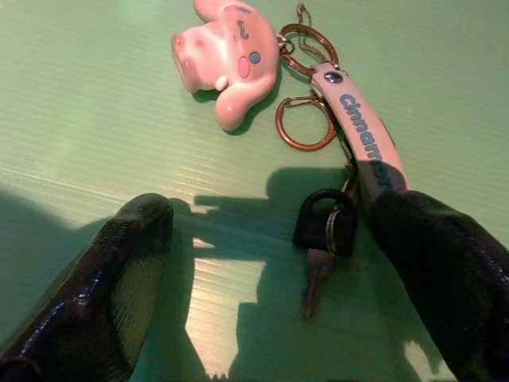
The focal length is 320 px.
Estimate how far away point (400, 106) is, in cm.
12.2
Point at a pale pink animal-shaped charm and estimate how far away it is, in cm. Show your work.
Location: (228, 55)
Edge pixels: (190, 91), (260, 15)
Span in pixels = sqrt((260 - 190)^2 + (91 - 15)^2) = 103 px
True span: about 3.5 cm
Depth = focal length * true span / span in pixels = 320 * 3.5 / 103 = 10.9 cm
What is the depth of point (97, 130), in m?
0.111
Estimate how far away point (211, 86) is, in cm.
11.0
